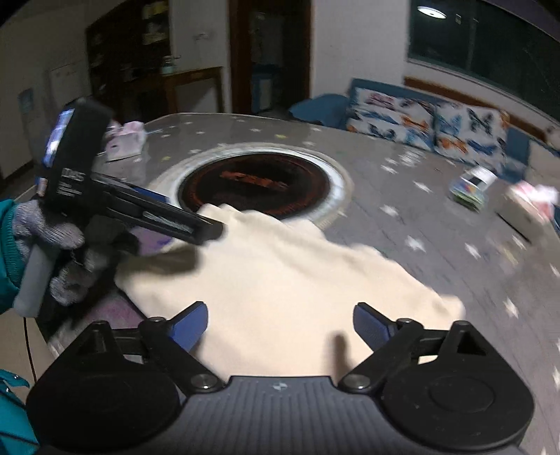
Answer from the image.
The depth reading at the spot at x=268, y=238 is 259 millimetres.
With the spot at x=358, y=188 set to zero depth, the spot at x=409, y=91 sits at 1184 millimetres.
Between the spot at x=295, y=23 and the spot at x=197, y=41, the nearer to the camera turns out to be the spot at x=197, y=41.
